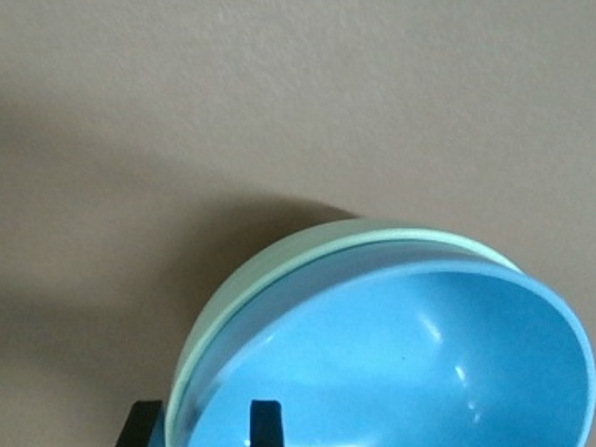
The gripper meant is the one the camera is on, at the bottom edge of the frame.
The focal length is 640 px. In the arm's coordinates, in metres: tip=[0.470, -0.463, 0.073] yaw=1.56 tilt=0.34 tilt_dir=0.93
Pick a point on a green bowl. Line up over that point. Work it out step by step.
Green bowl: pixel (211, 353)
Spot straight below the gripper: (162, 309)
Error right in the picture ≈ 0.005 m
Error up in the picture ≈ 0.015 m (as if seen from straight overhead; perspective puts the point's pixel below the landing spot)
Picture right, in the arm's axes = (cos(yaw), sin(yaw)) = (cos(1.56), sin(1.56)) = (0.011, 1.000)
Picture up, in the arm's axes = (-sin(yaw), cos(yaw)) = (-1.000, 0.011)
Move = error right * picture right + error up * picture up = 0.005 * (0.011, 1.000) + 0.015 * (-1.000, 0.011) = (-0.015, 0.005) m
Target = tip + move = (0.470, -0.463) + (-0.015, 0.005) = (0.455, -0.458) m
Distance to move = sqrt((-0.015)^2 + 0.005^2) = 0.016 m
Already lined up (within 0.02 m)? 0.016 < 0.02, so yes
